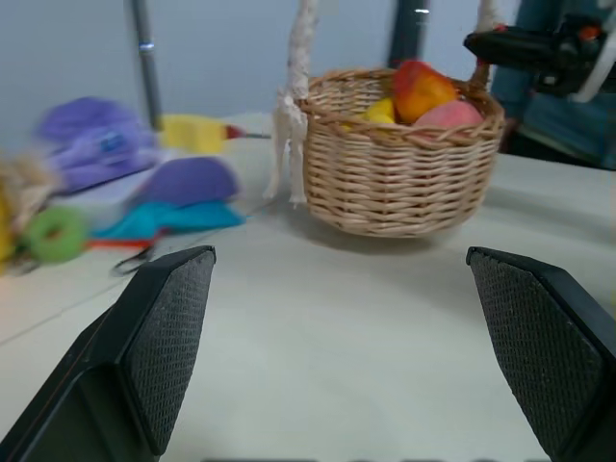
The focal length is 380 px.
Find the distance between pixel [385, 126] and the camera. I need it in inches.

11.1in.

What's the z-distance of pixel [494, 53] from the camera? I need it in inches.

13.2in.

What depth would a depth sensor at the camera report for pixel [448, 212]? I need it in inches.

12.6in.

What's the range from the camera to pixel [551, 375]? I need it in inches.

2.7in.

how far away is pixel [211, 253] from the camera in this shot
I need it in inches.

4.0in.

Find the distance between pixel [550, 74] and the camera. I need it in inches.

12.7in.

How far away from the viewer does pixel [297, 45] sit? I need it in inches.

12.1in.

